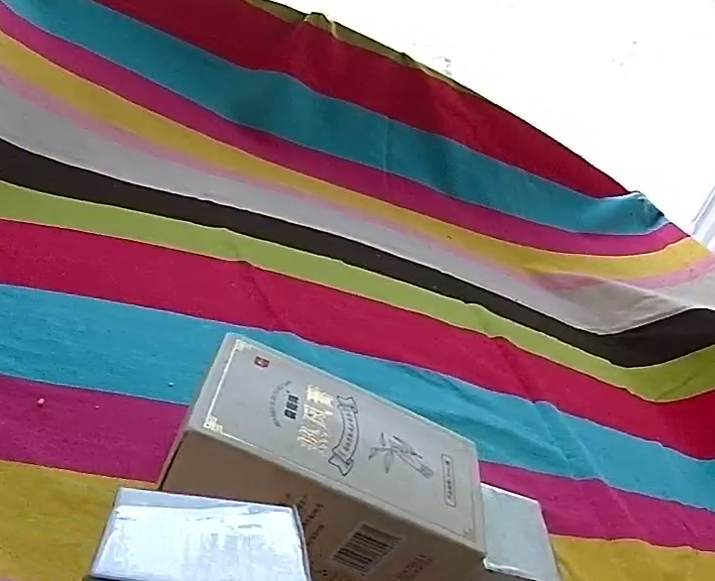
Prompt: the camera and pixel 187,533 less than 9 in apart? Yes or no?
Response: yes

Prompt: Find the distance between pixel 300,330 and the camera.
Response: Depth: 12.4 in.

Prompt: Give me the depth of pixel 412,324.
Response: 15.1 in or so.

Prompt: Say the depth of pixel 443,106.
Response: 25.6 in.

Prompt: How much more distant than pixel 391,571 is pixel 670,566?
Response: Pixel 670,566 is 5.7 in farther back.

